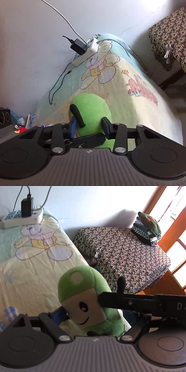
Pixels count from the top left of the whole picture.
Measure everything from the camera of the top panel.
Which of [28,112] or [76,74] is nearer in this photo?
[76,74]

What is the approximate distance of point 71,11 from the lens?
0.41m

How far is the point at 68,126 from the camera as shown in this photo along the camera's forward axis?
0.10 metres

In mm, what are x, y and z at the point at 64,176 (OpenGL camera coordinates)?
(-12, -38, -36)

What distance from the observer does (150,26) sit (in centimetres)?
45.8

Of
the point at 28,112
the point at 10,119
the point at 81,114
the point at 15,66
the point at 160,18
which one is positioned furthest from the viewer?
the point at 28,112

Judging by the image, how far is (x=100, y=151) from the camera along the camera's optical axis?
0.184ft

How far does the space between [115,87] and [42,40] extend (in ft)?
1.69

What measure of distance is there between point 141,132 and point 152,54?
708 millimetres

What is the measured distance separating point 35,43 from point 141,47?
64.5 cm

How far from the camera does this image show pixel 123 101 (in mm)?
218

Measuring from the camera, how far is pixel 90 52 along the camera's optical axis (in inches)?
17.22

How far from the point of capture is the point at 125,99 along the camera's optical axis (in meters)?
0.22

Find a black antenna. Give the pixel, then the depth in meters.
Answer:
(77, 117), 0.129 meters

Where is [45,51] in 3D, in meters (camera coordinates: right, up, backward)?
(-0.282, 0.253, -0.562)

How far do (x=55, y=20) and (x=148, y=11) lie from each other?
0.50 meters

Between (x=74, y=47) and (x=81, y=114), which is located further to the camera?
(x=74, y=47)

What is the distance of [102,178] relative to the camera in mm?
36
